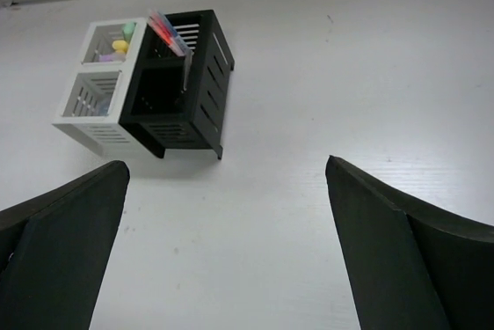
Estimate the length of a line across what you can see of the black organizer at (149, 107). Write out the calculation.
Real size ≈ 15.2 cm
Edge pixels: (132, 77), (227, 89)
Size in pixels = √((227 − 132)² + (89 − 77)²) = 96 px
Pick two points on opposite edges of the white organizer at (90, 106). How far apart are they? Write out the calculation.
Real size ≈ 22.0 cm
Edge pixels: (98, 154), (100, 22)
Size in pixels = √((100 − 98)² + (154 − 22)²) = 132 px
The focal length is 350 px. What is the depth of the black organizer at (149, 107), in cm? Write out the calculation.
Depth = focal length × real size ÷ size in pixels = 350 × 15.2 ÷ 96 = 55.4 cm
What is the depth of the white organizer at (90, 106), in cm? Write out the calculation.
Depth = focal length × real size ÷ size in pixels = 350 × 22.0 ÷ 132 = 58.3 cm
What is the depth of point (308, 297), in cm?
42.5
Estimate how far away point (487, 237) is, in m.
0.065
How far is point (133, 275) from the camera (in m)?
0.487
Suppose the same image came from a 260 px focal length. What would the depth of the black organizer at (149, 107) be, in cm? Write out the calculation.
Depth = focal length × real size ÷ size in pixels = 260 × 15.2 ÷ 96 = 41.2 cm
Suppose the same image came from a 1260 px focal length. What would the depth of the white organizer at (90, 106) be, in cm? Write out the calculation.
Depth = focal length × real size ÷ size in pixels = 1260 × 22.0 ÷ 132 = 210.0 cm
